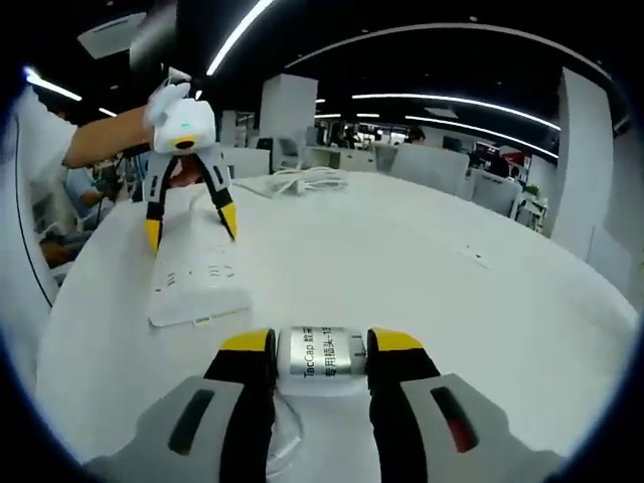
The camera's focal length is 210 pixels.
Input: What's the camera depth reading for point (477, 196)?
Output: about 51.5 in
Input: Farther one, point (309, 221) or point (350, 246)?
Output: point (309, 221)
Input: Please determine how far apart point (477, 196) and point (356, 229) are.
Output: about 61.0 in
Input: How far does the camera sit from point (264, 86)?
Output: about 152.2 in
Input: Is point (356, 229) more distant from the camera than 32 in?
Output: nope
